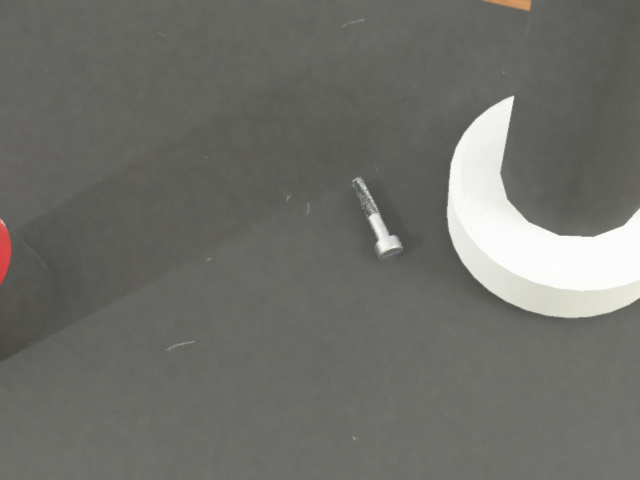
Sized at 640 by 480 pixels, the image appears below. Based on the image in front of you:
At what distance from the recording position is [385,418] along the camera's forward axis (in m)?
0.287

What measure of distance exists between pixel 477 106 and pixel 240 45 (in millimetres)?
130

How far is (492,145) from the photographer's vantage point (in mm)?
299

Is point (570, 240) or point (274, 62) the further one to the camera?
point (274, 62)

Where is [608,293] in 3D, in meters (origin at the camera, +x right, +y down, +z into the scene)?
(0.108, 0.020, 0.274)

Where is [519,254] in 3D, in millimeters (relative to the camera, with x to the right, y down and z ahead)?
(75, 5, 275)

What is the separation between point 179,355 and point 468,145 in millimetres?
149

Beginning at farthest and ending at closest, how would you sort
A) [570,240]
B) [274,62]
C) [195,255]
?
[274,62]
[195,255]
[570,240]

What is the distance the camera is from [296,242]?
32.9 centimetres

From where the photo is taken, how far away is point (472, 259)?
0.975 ft

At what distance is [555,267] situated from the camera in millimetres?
271

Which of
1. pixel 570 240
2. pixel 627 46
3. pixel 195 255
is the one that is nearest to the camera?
pixel 627 46

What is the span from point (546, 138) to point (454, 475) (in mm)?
129

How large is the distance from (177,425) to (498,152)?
0.171m

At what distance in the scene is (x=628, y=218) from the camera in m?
0.272

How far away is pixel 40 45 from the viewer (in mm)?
406

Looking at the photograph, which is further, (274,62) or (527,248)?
(274,62)

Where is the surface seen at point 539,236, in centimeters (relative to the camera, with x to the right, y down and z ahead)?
(8.3, -0.1, 27.8)

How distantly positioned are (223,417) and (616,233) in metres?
0.169

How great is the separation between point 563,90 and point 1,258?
8.53 inches

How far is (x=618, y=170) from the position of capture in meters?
0.235

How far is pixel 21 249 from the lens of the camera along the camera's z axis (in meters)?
0.308
